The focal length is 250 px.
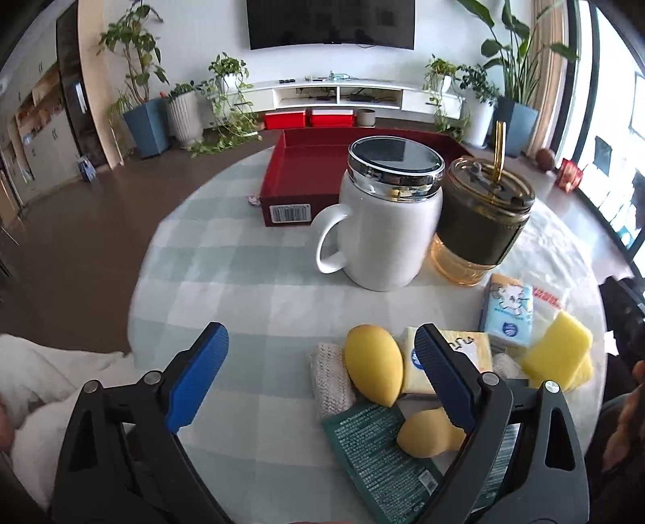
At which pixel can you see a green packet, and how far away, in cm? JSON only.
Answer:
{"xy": [375, 456], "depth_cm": 11.0}

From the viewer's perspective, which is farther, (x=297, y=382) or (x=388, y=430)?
(x=297, y=382)

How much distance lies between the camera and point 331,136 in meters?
0.421

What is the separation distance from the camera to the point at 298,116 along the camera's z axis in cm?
175.5

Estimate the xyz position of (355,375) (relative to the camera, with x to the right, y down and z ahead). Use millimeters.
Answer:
(22, 74, 142)

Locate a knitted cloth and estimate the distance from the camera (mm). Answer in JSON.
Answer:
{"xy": [330, 380], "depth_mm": 148}

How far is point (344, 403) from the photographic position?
137 mm

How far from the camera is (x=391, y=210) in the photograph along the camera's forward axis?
0.155 meters

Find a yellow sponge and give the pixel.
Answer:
(558, 357)

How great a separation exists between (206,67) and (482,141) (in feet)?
7.924

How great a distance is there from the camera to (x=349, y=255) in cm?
19.9

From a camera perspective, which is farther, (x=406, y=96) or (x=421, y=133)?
(x=406, y=96)

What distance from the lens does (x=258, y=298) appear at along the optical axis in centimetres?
19.4

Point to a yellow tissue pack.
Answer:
(469,351)

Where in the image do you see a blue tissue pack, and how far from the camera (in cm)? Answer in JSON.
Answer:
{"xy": [508, 311], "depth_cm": 16.1}

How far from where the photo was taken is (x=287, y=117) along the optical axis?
1.757m

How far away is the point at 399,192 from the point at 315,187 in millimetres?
182

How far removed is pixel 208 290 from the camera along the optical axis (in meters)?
0.200

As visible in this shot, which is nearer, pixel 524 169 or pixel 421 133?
pixel 421 133

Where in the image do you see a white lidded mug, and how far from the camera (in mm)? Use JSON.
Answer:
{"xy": [387, 225], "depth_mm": 164}

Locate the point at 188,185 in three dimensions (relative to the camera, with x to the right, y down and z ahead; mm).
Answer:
(-811, -443, 1326)

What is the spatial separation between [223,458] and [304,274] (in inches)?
6.24

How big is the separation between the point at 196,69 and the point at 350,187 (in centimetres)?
227.1
